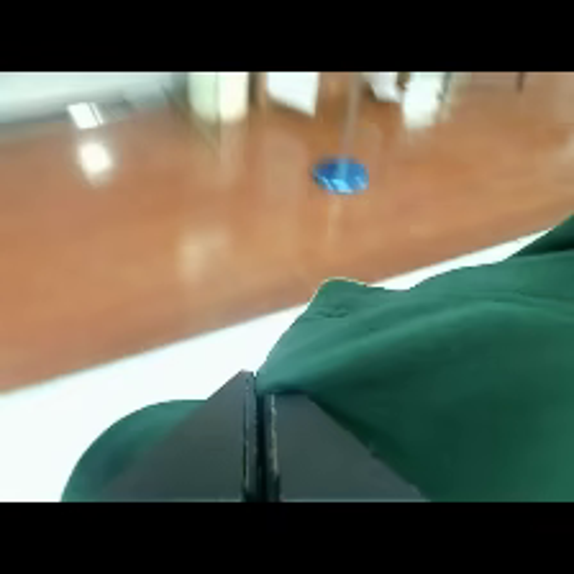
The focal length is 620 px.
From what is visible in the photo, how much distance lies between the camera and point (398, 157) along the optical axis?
1337 mm

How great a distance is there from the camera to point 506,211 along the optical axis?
3.976ft

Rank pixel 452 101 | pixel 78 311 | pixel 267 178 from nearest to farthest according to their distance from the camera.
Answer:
pixel 78 311 < pixel 267 178 < pixel 452 101

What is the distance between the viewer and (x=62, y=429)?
2.636 ft

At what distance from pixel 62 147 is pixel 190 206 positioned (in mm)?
345

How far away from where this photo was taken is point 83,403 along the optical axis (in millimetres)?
836

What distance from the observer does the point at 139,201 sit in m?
1.179

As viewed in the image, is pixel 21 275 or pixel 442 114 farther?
pixel 442 114

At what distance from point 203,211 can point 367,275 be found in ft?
1.101

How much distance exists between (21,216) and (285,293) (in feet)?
1.681

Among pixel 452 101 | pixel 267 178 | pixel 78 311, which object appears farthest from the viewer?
pixel 452 101

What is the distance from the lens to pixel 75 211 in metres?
1.145

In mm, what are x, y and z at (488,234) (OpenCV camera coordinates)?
(415, -118, 1156)

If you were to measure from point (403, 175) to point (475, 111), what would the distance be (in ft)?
1.218

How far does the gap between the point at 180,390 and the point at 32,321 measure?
10.63 inches

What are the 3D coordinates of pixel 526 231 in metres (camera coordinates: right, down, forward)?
(0.491, -0.123, 1.165)

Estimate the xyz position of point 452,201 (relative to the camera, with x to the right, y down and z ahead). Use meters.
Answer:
(0.369, -0.192, 1.229)

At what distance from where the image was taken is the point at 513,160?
1.350 metres

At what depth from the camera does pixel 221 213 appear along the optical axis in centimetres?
116.2

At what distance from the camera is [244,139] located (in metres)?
1.358

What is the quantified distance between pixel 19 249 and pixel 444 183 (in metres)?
0.836

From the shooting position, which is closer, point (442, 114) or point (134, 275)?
point (134, 275)

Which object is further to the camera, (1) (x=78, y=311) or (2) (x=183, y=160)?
(2) (x=183, y=160)
